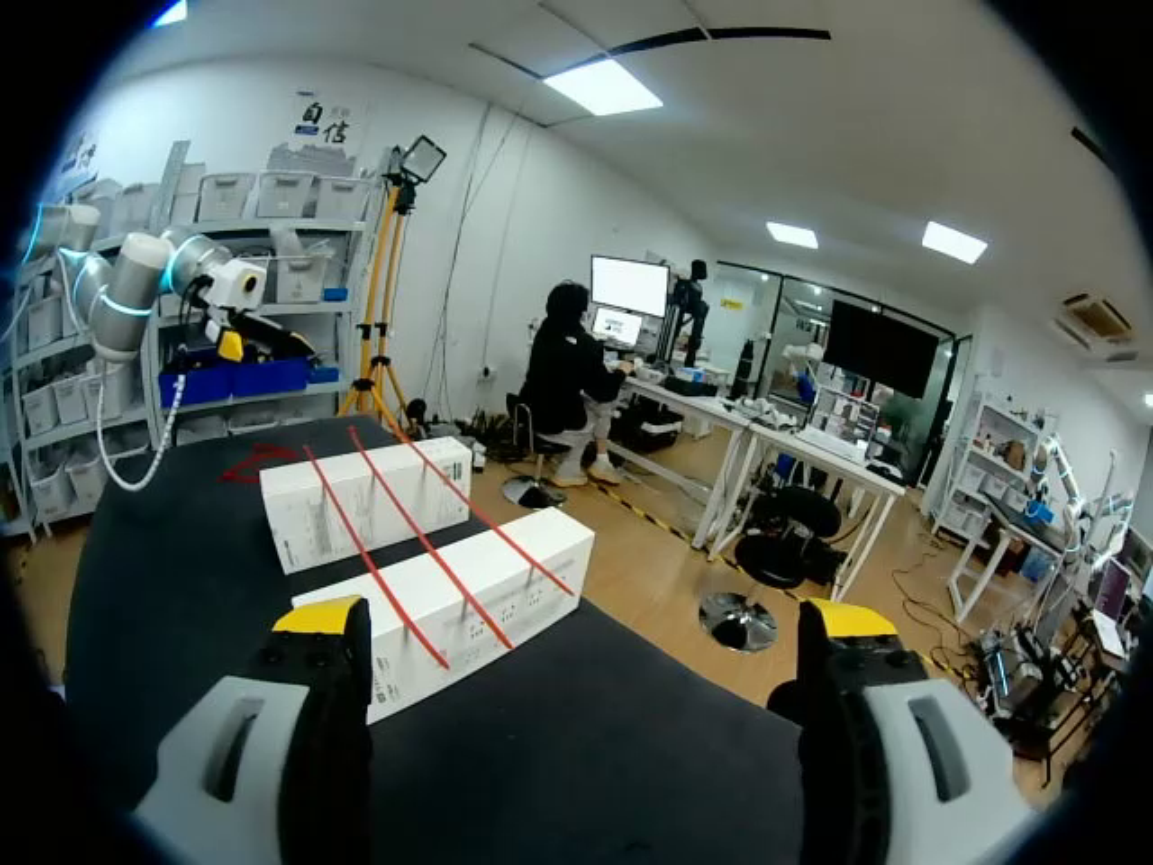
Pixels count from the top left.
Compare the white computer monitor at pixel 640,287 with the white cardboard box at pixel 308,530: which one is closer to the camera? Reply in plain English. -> Of the white computer monitor at pixel 640,287 and the white cardboard box at pixel 308,530, nearest the camera position is the white cardboard box.
